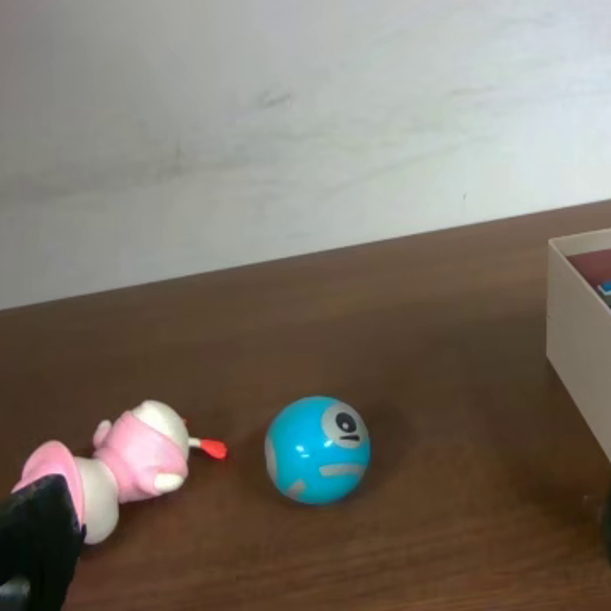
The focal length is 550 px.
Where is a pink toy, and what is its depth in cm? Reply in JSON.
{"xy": [138, 469], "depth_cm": 32.1}
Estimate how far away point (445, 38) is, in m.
0.534
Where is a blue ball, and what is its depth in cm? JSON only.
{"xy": [316, 438], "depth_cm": 28.8}
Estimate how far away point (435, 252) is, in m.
0.579
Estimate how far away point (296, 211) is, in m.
0.610
